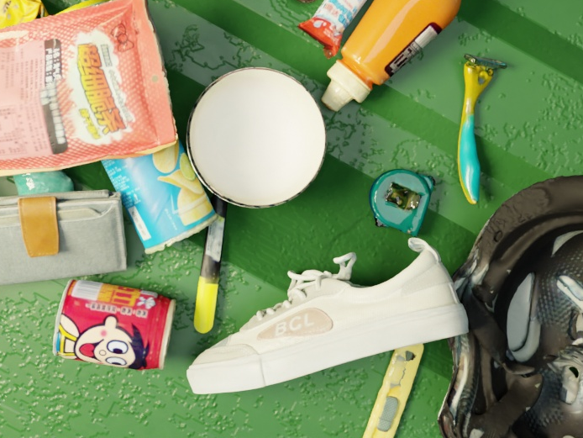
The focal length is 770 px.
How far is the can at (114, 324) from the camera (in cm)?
65.9
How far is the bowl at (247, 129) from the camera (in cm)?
65.9
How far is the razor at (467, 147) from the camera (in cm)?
68.9
